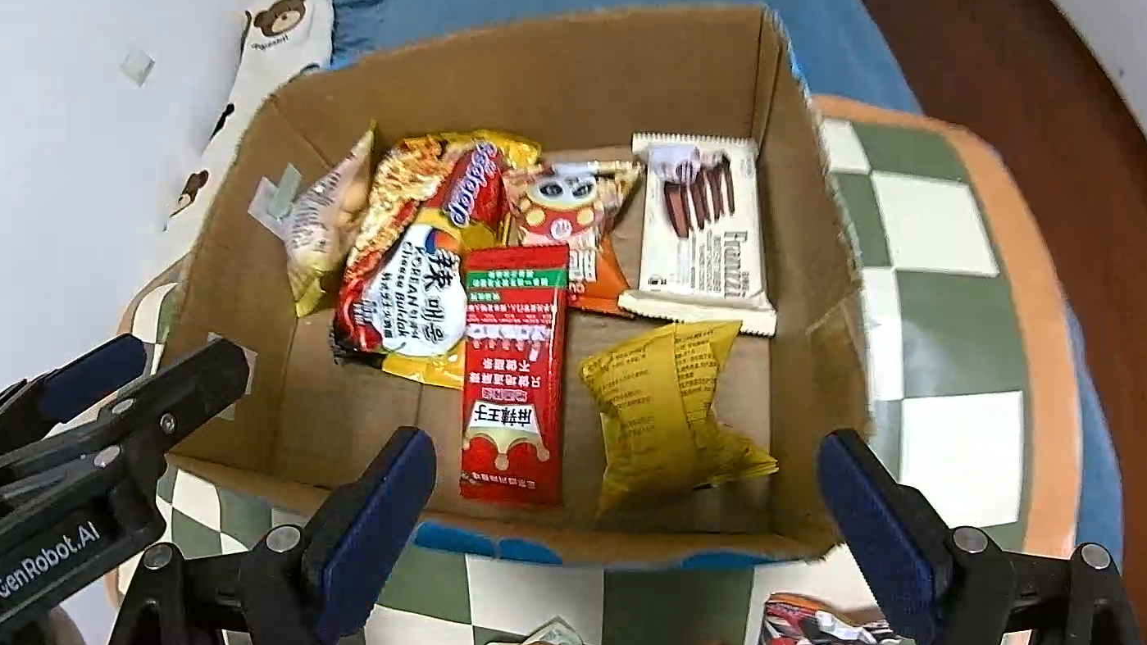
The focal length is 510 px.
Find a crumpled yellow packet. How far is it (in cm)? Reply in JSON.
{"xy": [668, 400], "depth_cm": 22.8}
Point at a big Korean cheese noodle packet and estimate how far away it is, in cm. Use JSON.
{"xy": [419, 261], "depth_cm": 28.3}
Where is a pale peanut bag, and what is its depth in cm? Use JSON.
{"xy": [320, 220], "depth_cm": 30.0}
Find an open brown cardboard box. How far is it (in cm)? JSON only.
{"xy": [799, 228], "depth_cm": 22.7}
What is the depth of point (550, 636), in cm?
24.1
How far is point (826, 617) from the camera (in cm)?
21.8
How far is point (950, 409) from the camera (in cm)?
24.0
